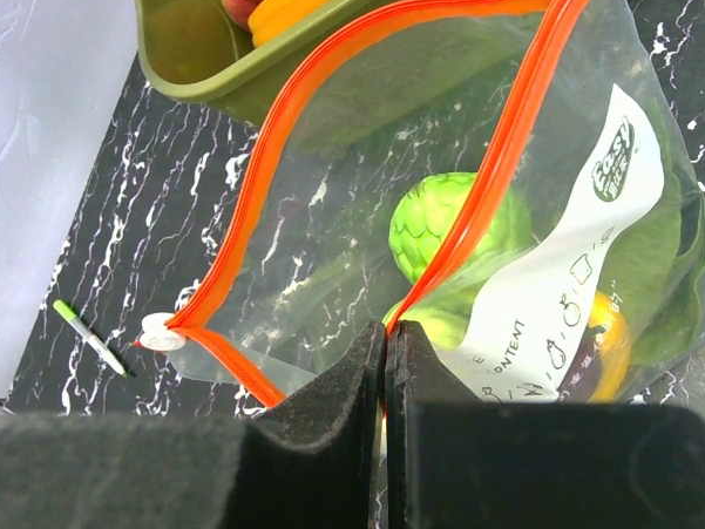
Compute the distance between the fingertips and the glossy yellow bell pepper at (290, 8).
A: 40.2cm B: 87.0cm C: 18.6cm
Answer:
A
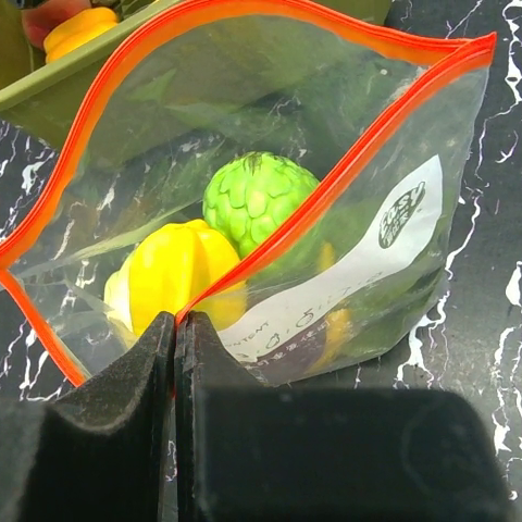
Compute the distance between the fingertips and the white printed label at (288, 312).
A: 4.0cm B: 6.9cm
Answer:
A
